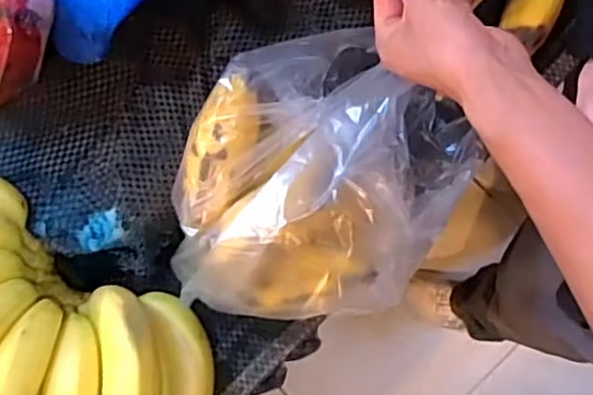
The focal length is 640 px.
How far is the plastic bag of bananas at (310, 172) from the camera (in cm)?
47.7
